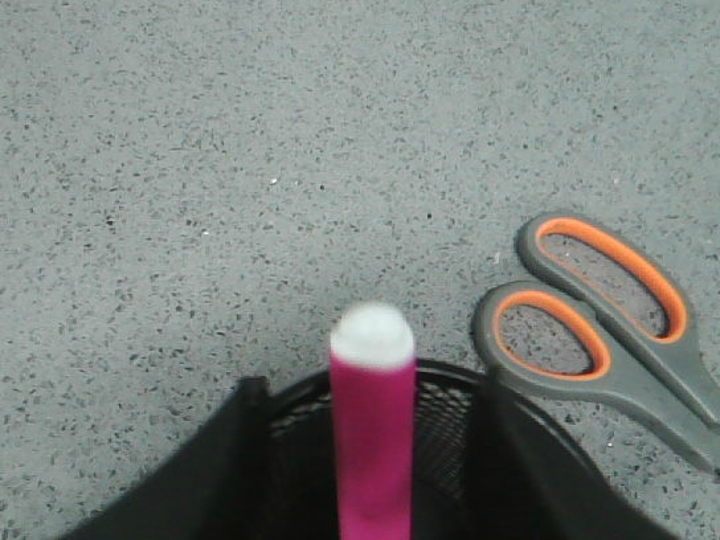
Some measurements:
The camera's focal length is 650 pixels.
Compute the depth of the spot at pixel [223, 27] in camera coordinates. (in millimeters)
It's roughly 306 millimeters from the lens.

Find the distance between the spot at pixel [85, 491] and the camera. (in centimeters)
It's 21.2 centimeters away.

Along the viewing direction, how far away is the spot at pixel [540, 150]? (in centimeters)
Roughly 28.9 centimeters from the viewpoint.

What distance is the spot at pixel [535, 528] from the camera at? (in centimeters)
I'd say 7.8 centimeters.

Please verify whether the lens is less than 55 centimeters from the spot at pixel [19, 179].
Yes

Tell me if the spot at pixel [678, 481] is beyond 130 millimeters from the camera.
Yes

